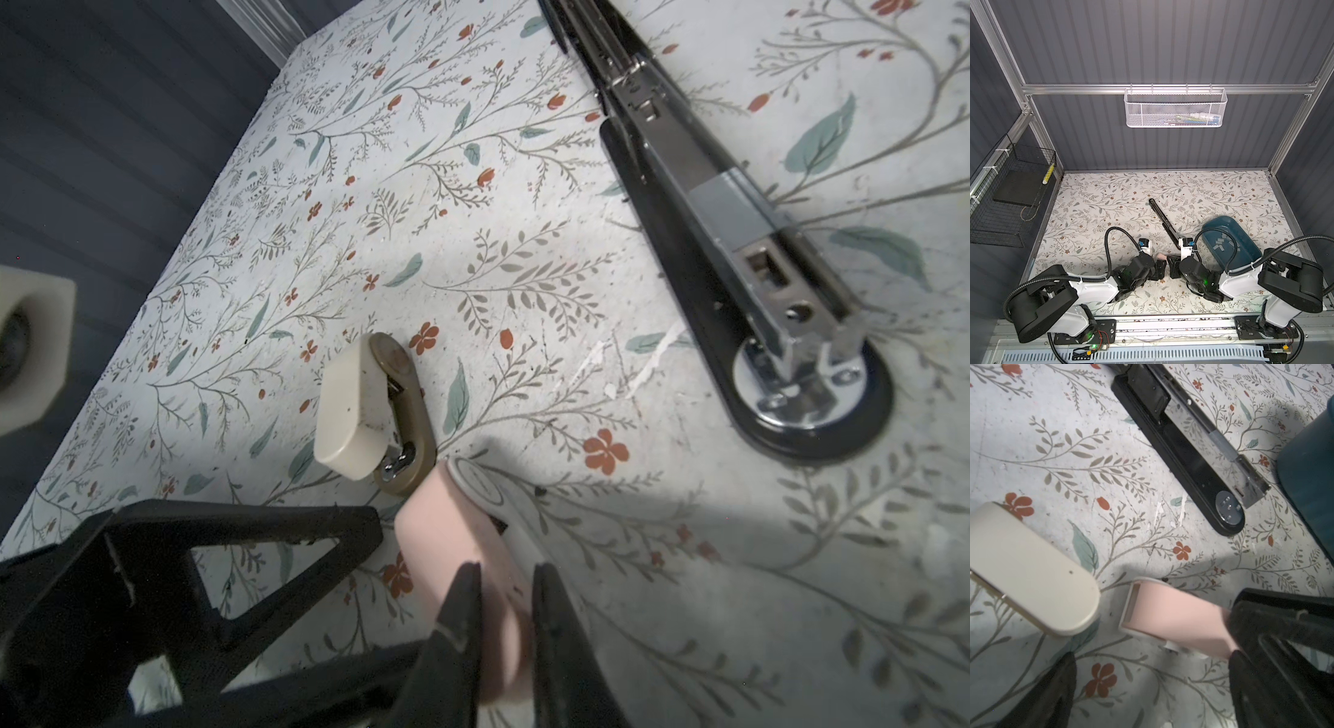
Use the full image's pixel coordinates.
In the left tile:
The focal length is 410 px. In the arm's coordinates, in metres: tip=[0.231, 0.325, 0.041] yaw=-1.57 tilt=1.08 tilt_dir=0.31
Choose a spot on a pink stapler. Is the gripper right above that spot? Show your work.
Pink stapler: at (452, 523)
Going straight down, the gripper lands at: (514, 587)
Gap right in the image ≈ -0.017 m
Gap up in the image ≈ 0.015 m
Image right, in the arm's axes = (cos(yaw), sin(yaw)) = (cos(-1.57), sin(-1.57)) = (0.001, -1.000)
Image up, in the arm's axes = (-sin(yaw), cos(yaw)) = (1.000, 0.001)
Move = gap right * image right + gap up * image up = -0.017 * (0.001, -1.000) + 0.015 * (1.000, 0.001) = (0.015, 0.017) m
Goal = tip + move = (0.231, 0.325) + (0.015, 0.017) = (0.246, 0.342) m
Length of the move = sqrt(0.015^2 + 0.017^2) = 0.023 m
Lined up (within 0.02 m)? 0.023 >= 0.02, so no
